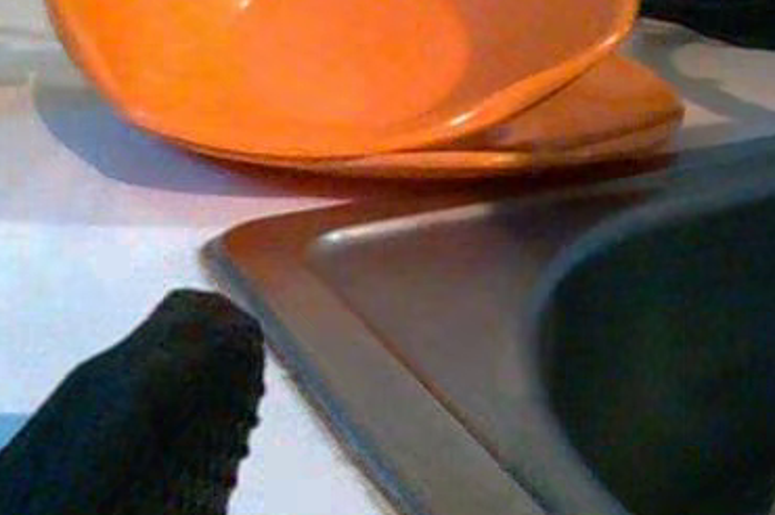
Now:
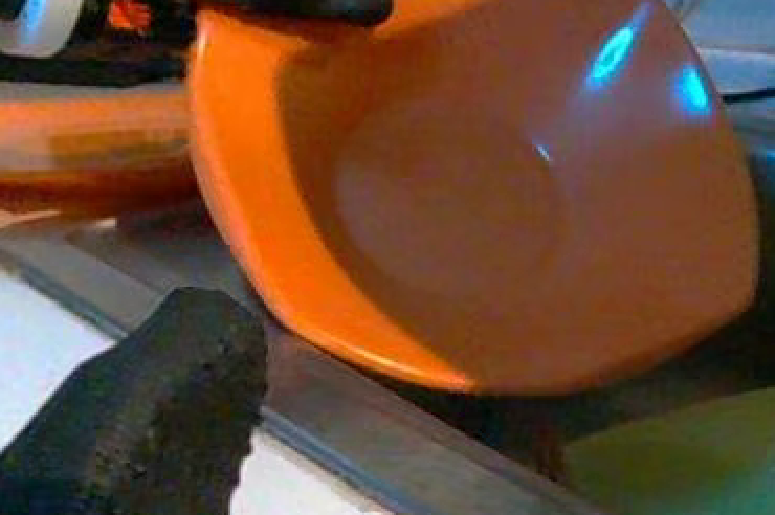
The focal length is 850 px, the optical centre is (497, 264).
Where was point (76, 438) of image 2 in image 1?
on the gripper
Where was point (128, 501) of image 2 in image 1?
on the gripper
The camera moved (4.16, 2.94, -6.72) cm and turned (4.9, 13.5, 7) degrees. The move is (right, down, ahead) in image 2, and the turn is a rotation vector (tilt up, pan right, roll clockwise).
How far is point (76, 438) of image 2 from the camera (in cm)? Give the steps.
Match in image 1: it moves with the camera, so can't triangulate
Depth ~ 6.8 cm
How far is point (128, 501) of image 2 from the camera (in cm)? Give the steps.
Match in image 1: it moves with the camera, so can't triangulate
Depth ~ 6.6 cm
